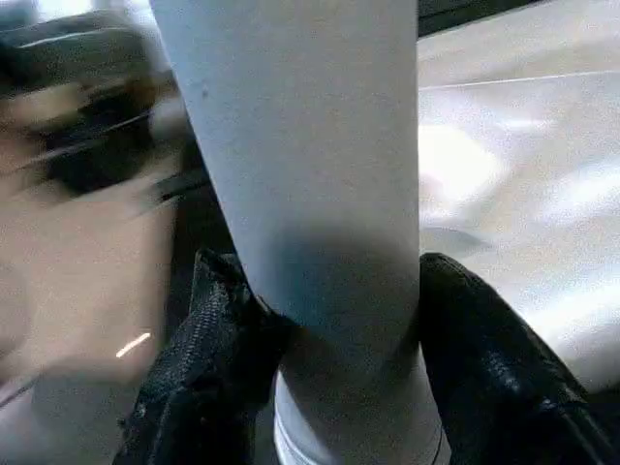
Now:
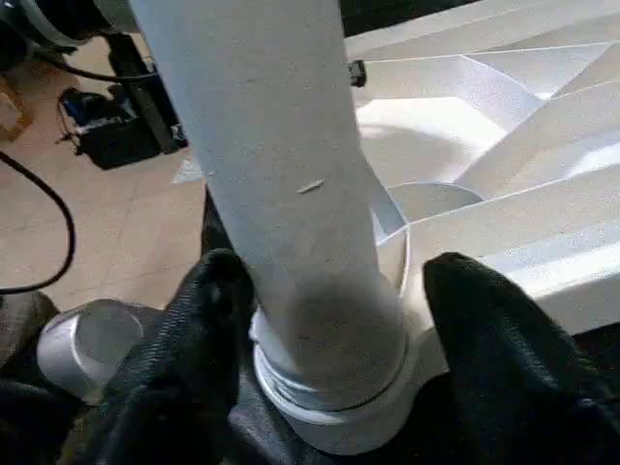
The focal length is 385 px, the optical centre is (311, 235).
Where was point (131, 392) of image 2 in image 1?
on the gripper
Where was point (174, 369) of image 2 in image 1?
on the gripper
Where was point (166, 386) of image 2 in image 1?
on the gripper
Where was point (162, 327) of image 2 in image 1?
on the gripper
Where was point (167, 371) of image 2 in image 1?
on the gripper
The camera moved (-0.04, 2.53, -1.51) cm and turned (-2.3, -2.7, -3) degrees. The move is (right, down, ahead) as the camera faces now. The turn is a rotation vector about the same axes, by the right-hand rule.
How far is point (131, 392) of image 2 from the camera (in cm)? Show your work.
Same point in image 1: it moves with the camera, so can't triangulate
Depth ≈ 5.9 cm
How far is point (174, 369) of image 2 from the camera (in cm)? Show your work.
Same point in image 1: it moves with the camera, so can't triangulate
Depth ≈ 6.4 cm
